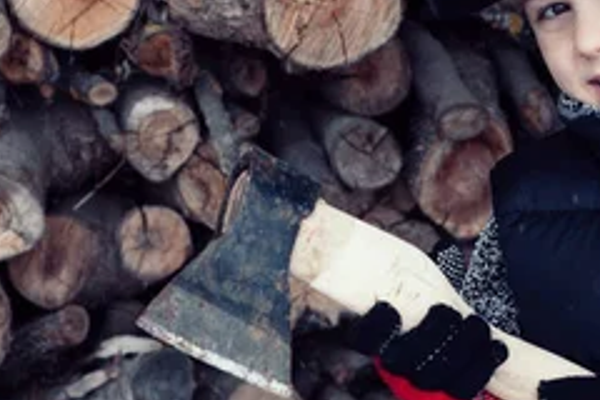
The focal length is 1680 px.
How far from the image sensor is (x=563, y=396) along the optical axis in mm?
1752

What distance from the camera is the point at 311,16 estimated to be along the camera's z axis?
270 centimetres

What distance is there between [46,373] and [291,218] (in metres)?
1.25

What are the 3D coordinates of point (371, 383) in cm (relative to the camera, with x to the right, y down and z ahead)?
(13, 34, 309)

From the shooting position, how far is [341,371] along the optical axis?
2.99 meters

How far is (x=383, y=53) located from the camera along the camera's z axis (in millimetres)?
2949

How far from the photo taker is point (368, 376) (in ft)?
10.1

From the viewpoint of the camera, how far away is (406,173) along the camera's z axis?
9.66 ft

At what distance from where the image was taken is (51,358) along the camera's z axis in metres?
2.96

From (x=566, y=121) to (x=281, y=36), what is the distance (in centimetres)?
85

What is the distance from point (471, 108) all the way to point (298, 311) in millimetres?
453

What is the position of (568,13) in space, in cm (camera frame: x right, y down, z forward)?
(30, -21, 188)

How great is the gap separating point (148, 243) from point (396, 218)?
430 millimetres

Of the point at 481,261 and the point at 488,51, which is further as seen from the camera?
the point at 488,51

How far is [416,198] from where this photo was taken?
9.64 ft

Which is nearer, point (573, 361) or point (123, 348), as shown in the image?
point (573, 361)

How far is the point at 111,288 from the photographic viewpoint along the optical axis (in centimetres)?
294

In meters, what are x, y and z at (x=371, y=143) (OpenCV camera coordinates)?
(0.12, -0.10, 2.89)

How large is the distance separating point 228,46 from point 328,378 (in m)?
0.62

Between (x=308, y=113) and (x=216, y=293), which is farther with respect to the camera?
(x=308, y=113)

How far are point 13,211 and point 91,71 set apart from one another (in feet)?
1.03
